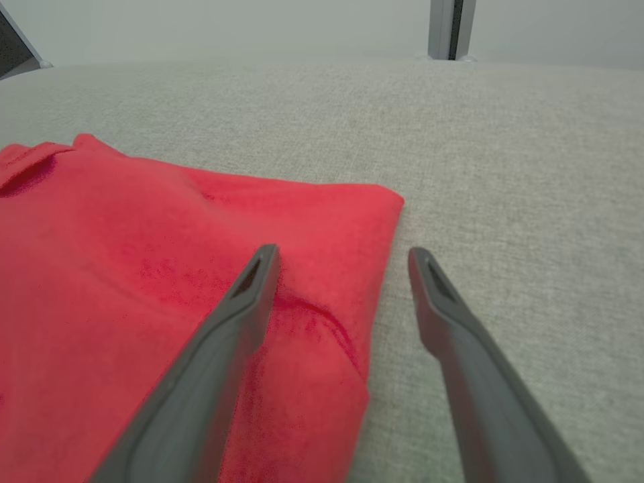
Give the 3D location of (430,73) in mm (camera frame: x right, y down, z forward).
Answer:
(87, -136, 254)

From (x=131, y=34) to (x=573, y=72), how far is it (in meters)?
0.818

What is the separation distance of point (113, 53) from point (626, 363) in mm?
995

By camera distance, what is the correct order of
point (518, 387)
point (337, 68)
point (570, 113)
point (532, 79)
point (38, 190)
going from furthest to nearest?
point (337, 68), point (532, 79), point (570, 113), point (38, 190), point (518, 387)

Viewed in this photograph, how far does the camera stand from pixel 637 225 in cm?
12.9

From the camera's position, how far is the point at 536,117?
0.623ft

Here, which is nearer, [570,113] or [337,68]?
[570,113]

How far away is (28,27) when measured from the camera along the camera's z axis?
786 millimetres

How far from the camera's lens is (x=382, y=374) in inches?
4.45

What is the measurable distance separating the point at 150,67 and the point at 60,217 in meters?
0.292

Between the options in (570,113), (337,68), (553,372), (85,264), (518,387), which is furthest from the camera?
(337,68)

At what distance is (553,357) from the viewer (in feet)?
0.346

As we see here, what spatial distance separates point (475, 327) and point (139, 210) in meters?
0.136

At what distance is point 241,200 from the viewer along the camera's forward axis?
161 millimetres

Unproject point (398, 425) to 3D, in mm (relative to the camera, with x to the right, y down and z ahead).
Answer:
(24, 59, 103)

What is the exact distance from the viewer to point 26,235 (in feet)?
0.445

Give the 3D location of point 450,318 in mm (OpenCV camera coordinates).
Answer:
(31, 19, 76)

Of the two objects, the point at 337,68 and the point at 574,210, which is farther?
the point at 337,68

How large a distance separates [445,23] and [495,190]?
1.517 ft

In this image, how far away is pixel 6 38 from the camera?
1.339 m

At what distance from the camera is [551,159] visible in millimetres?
163

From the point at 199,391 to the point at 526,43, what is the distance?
60.3cm

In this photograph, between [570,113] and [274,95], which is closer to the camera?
[570,113]
